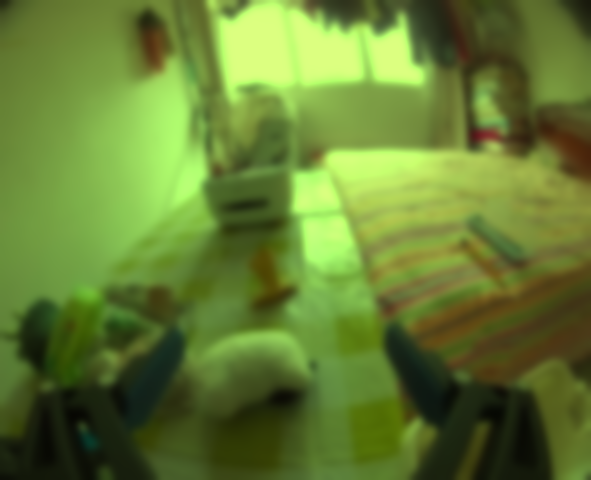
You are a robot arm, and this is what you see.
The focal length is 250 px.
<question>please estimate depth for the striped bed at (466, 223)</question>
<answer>0.403 m</answer>
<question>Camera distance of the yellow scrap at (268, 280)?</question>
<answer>0.313 m</answer>
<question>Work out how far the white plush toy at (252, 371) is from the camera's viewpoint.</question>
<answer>0.174 m</answer>
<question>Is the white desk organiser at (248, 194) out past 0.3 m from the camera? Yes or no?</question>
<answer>yes</answer>
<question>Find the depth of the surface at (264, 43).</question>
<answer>2.065 m</answer>
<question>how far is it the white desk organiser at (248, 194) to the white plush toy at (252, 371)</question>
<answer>0.391 m</answer>
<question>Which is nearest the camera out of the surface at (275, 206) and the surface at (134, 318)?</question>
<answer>the surface at (134, 318)</answer>
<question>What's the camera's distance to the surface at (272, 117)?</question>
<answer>1.937 m</answer>
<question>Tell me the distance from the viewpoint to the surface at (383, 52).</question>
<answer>2.095 m</answer>
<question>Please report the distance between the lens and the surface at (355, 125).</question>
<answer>2.457 m</answer>
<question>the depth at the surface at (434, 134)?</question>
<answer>2.331 m</answer>
